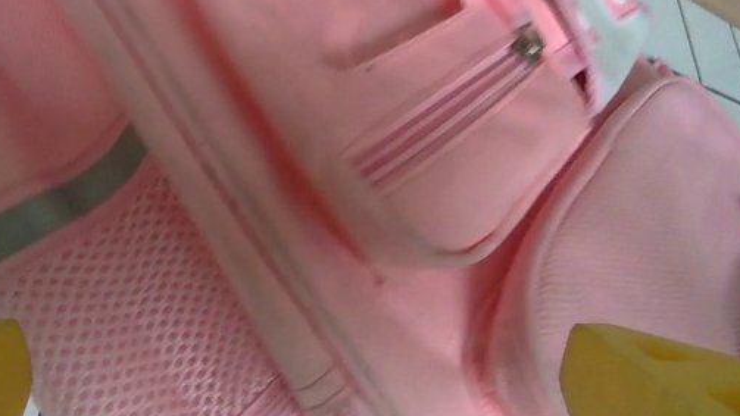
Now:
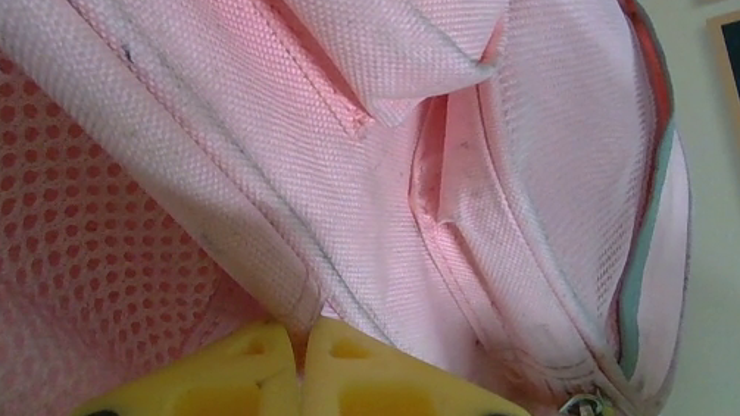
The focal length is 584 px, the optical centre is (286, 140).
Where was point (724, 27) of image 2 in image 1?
out of view
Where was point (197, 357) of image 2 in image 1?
on the gripper
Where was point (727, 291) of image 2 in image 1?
out of view
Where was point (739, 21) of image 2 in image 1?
out of view
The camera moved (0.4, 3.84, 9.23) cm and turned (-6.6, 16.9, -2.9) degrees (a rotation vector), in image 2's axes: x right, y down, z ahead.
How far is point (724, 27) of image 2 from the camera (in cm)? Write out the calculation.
Same point in image 1: out of view, so can't triangulate
Depth ≈ 60.5 cm
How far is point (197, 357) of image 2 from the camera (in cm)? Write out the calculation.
Same point in image 1: it moves with the camera, so can't triangulate
Depth ≈ 7.8 cm
